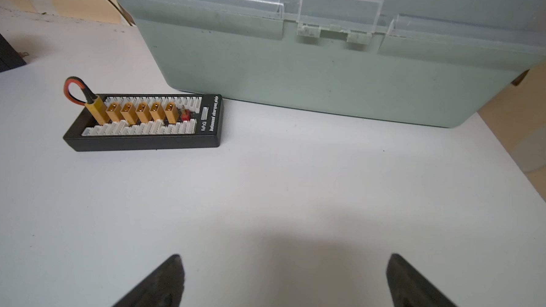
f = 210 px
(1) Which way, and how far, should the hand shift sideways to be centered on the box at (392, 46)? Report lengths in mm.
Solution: right 92 millimeters
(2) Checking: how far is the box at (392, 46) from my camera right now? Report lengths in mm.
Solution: 180 millimeters
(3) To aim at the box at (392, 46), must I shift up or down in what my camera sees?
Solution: up
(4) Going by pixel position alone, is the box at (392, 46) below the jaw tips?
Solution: no
